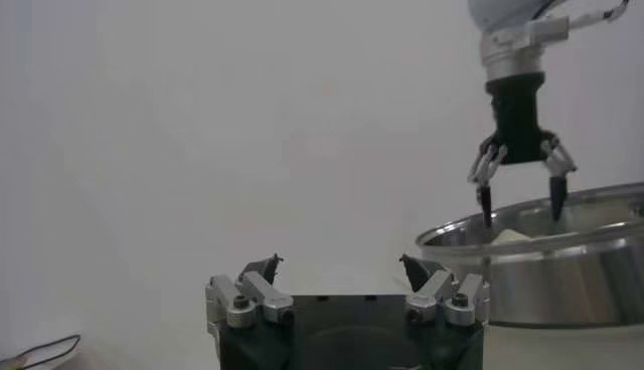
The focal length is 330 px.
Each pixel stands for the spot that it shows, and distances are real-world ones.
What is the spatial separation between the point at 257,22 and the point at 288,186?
31.6 centimetres

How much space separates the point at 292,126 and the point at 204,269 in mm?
322

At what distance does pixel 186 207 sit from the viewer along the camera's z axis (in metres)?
0.626

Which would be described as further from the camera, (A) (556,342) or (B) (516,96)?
(B) (516,96)

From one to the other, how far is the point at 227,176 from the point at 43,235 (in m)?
0.355

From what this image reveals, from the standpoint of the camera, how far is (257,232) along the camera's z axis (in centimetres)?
63.8

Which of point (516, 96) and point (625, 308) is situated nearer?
point (625, 308)

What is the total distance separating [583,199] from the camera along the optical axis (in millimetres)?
447

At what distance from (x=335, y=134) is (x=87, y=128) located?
46.2 centimetres

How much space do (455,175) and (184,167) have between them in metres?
0.530

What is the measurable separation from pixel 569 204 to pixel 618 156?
0.377 metres

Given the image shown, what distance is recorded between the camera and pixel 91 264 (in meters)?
0.615

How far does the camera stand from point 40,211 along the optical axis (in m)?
0.606

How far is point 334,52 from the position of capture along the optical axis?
25.15 inches

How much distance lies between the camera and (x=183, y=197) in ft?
2.050

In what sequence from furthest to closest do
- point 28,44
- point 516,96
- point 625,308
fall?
point 28,44, point 516,96, point 625,308

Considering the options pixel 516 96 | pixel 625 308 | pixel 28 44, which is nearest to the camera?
pixel 625 308

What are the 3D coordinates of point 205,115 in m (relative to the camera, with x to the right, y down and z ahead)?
(-0.222, -0.134, 0.623)

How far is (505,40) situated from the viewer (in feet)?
1.219

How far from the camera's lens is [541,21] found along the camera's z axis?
1.105 ft

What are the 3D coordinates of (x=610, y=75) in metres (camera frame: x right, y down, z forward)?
(0.609, -0.235, 0.697)

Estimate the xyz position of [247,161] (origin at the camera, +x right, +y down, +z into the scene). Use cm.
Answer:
(-14.6, -4.8, 63.2)
